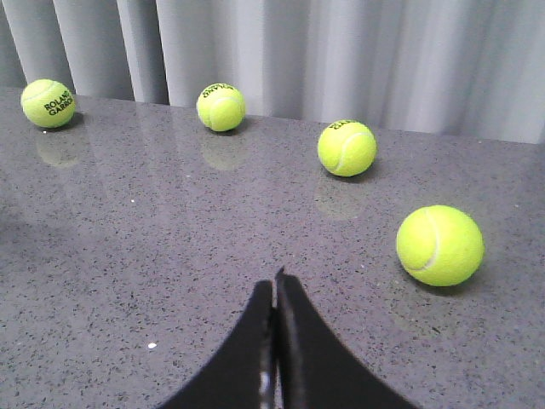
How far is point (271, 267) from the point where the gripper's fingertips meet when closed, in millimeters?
252

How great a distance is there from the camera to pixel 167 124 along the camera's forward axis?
631 mm

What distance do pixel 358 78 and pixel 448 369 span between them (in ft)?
1.395

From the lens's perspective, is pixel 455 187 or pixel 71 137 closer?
pixel 455 187

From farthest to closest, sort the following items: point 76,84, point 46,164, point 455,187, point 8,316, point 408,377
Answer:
point 76,84
point 46,164
point 455,187
point 8,316
point 408,377

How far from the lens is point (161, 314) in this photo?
324mm

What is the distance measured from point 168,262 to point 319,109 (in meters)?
0.373

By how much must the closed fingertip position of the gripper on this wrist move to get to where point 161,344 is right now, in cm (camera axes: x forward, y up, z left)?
(18.4, -7.5, 8.3)

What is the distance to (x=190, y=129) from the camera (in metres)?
0.619

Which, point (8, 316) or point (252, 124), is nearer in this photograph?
point (8, 316)

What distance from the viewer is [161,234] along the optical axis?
40.6 cm

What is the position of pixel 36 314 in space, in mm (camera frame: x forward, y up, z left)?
(324, -92, 185)

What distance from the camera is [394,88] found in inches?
23.96

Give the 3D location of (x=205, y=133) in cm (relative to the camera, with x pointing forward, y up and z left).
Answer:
(60.5, 9.0, 10.2)

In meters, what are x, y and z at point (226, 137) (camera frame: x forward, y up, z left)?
(0.594, 0.083, 0.070)

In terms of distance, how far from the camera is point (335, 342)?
0.082 meters

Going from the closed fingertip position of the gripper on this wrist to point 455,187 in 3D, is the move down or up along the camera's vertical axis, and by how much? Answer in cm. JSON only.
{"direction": "up", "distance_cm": 4.2}

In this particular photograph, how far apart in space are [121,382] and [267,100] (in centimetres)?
46.1

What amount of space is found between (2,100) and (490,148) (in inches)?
30.93

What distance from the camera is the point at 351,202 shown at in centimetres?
45.6

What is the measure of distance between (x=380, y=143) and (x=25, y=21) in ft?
1.968

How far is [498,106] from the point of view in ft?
1.915

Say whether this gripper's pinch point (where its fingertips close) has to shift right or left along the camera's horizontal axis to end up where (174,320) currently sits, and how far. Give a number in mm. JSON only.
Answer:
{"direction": "left", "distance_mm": 78}

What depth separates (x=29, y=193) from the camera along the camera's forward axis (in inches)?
18.46

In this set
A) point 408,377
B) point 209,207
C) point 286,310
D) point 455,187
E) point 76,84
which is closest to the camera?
point 286,310

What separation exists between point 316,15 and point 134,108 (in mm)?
325

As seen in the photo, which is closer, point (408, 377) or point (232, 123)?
point (408, 377)
